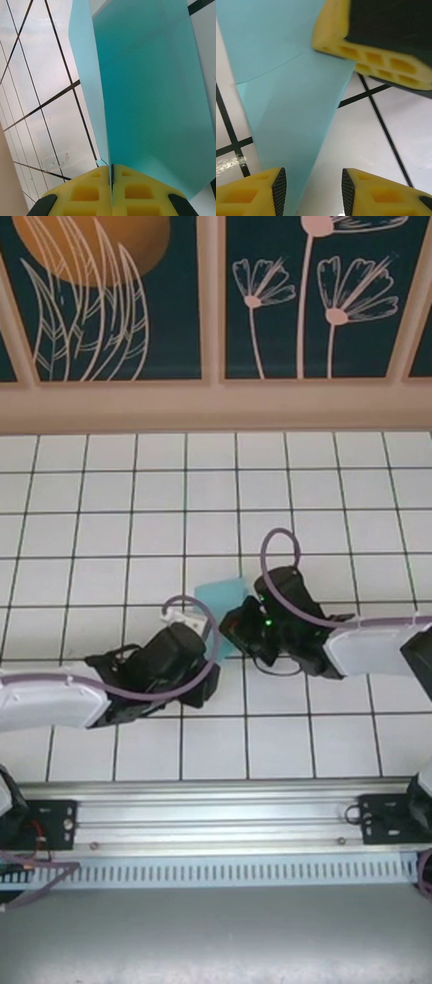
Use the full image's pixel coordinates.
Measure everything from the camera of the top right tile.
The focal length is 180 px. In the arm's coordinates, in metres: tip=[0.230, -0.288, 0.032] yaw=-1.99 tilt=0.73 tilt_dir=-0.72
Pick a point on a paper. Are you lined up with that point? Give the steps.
Paper: pixel (289, 113)
Going straight down, the gripper lands at: (303, 171)
Gap right in the image ≈ -0.011 m
Gap up in the image ≈ 0.037 m
Image right, in the arm's axes = (cos(yaw), sin(yaw)) = (cos(-1.99), sin(-1.99)) = (-0.407, -0.913)
Image up, in the arm's axes = (-sin(yaw), cos(yaw)) = (0.913, -0.407)
Move = gap right × image right + gap up × image up = -0.011 × (-0.407, -0.913) + 0.037 × (0.913, -0.407) = (0.038, -0.005) m
Goal = tip + move = (0.230, -0.288) + (0.038, -0.005) = (0.268, -0.293) m
Length of the move = √(0.038² + (-0.005)²) = 0.038 m
Lined up (within 0.02 m)? 0.038 ≥ 0.02, so no
